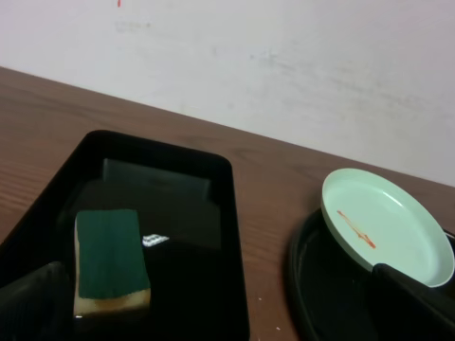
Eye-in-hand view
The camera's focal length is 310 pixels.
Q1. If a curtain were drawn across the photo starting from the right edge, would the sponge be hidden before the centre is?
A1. no

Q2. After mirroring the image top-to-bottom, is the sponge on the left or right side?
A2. left

